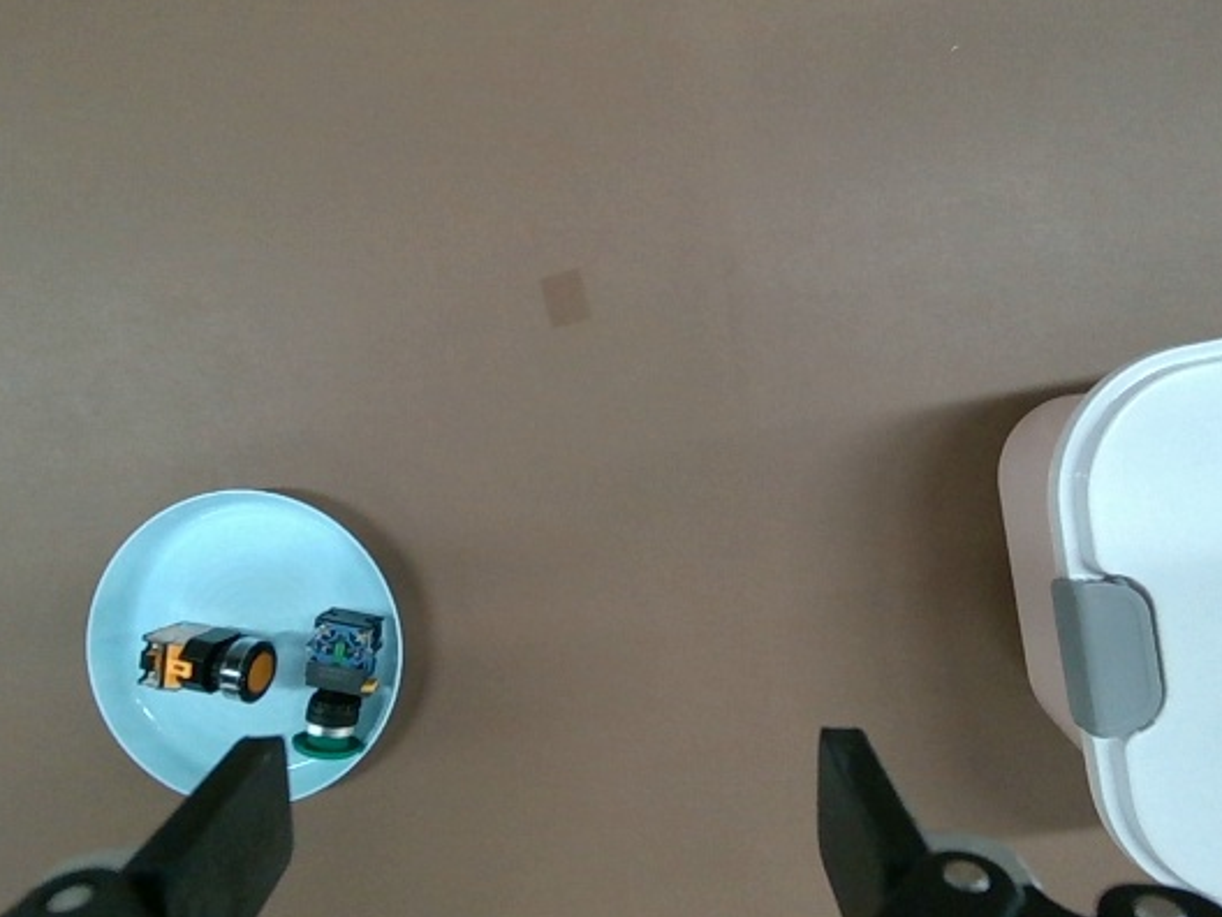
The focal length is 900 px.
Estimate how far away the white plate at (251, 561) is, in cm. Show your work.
True size: about 18.2 cm
Edges: (89, 636), (401, 650)
Size in the image = sqrt((401 - 89)^2 + (650 - 636)^2) = 312 px
Depth = focal length * true size / size in the image = 900 * 18.2 / 312 = 52.5 cm
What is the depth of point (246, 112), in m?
0.524
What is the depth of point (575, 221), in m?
0.518
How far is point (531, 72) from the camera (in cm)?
51.7
